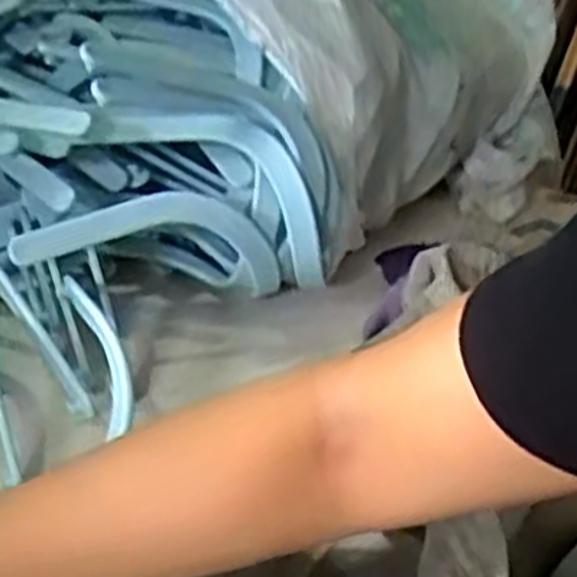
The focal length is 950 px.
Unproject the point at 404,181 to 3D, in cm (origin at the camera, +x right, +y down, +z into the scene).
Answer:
(9.8, -9.0, 83.6)

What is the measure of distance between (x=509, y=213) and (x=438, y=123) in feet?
0.453

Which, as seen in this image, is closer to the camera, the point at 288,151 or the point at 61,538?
the point at 61,538

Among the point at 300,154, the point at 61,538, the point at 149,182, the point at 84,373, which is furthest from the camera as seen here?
the point at 149,182

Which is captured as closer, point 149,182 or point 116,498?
point 116,498

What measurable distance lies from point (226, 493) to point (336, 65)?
401 mm

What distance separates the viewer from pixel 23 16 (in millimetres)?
762

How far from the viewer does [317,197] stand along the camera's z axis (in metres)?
0.722

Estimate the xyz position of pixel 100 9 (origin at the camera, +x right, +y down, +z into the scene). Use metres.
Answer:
(-0.161, -0.237, 0.831)

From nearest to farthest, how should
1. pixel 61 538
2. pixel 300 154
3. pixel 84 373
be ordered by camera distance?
pixel 61 538, pixel 84 373, pixel 300 154

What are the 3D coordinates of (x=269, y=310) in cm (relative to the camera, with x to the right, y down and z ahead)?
(-1.5, 1.8, 76.4)

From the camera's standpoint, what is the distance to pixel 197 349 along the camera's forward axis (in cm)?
69.7

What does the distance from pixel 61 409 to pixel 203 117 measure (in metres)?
0.231

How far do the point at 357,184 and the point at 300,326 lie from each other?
0.118 metres

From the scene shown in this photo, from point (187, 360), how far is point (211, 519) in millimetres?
277

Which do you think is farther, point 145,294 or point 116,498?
point 145,294

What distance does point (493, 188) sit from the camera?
2.987 feet

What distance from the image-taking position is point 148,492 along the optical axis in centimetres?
41.8

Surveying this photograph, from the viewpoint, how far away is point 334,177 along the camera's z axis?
2.378 ft

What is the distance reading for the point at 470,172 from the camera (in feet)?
3.048

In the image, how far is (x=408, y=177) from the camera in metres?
0.838

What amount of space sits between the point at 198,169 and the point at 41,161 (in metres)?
0.124

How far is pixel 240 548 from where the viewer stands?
41.9 centimetres
